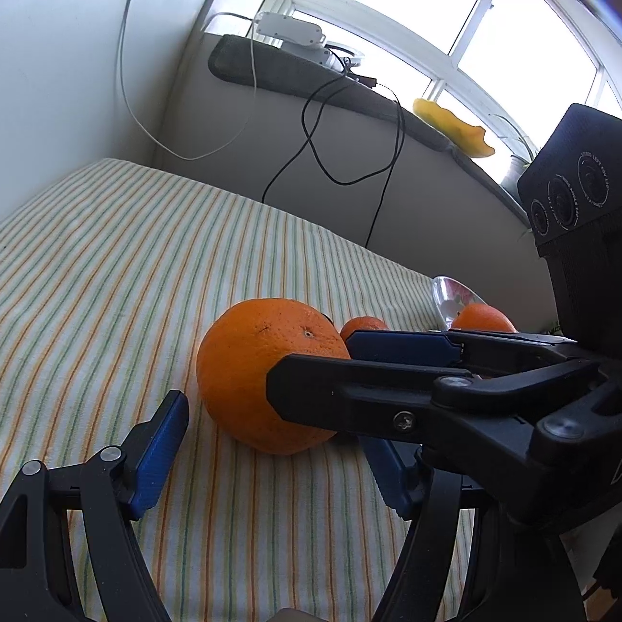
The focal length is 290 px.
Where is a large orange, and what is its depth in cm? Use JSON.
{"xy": [246, 342], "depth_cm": 10.7}
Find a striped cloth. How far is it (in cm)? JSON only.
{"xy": [62, 329], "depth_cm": 12.5}
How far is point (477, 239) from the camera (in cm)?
50.3
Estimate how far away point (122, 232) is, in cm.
19.1
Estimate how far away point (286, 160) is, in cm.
43.5
